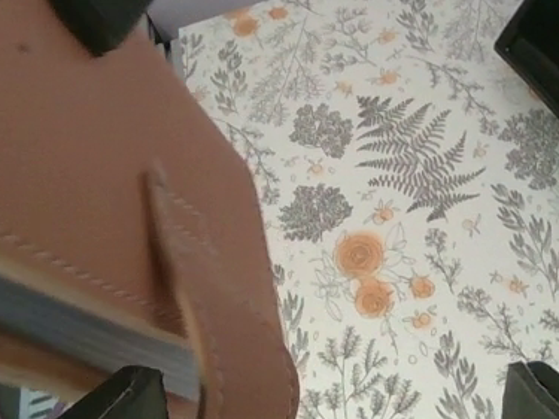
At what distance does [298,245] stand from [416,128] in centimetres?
15.2

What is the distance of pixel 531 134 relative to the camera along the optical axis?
0.54 meters

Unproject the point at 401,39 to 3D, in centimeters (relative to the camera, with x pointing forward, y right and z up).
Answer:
(63.6, 12.5, 17.3)

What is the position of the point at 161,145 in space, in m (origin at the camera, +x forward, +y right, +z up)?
(0.133, -0.024, 0.013)

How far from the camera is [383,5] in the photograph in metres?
0.67

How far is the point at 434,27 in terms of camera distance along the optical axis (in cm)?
63.5

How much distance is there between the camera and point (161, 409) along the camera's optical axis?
9.8cm

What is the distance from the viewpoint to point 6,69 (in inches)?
3.49

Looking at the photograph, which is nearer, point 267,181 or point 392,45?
point 267,181

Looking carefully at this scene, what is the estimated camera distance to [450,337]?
1.524 ft

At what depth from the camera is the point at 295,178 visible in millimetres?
577

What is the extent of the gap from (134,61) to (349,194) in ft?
1.42

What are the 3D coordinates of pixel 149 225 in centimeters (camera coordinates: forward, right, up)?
(11.9, -2.3, -0.3)

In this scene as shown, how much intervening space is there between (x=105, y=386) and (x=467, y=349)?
0.41m

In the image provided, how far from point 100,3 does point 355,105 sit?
511mm

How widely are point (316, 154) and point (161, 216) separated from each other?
468 mm

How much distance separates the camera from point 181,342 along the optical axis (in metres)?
0.12

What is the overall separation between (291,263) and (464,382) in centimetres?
16.6

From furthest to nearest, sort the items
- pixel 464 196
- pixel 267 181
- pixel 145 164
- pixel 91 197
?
1. pixel 267 181
2. pixel 464 196
3. pixel 145 164
4. pixel 91 197

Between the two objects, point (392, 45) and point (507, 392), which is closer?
point (507, 392)

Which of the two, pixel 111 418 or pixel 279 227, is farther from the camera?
pixel 279 227

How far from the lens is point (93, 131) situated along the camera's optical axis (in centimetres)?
10.8

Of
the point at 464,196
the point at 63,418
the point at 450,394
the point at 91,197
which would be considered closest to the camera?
the point at 63,418
